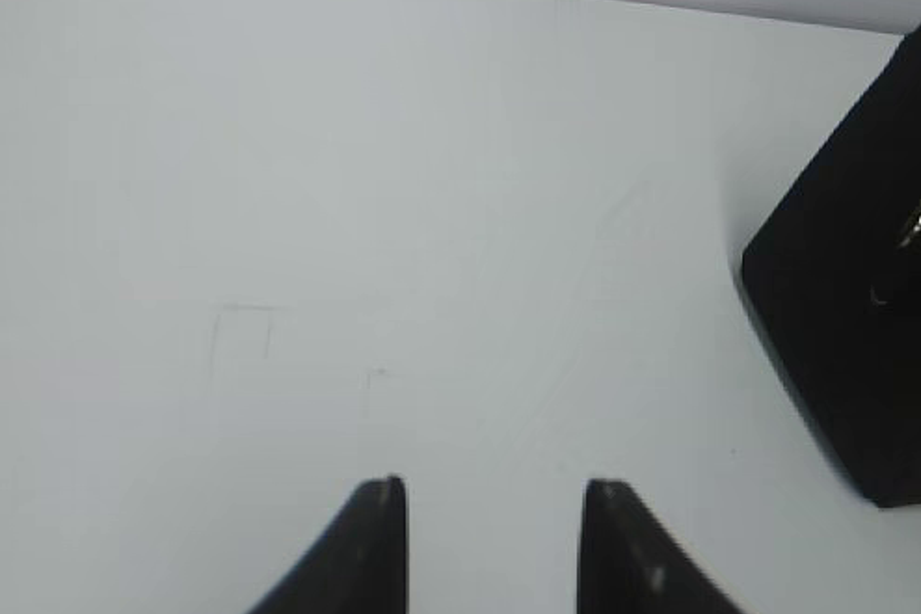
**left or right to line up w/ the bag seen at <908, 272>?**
Right.

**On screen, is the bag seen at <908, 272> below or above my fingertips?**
Above.

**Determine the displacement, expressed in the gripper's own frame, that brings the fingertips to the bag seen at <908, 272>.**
Right: 0.173 m, down: 0.049 m, forward: 0.263 m.

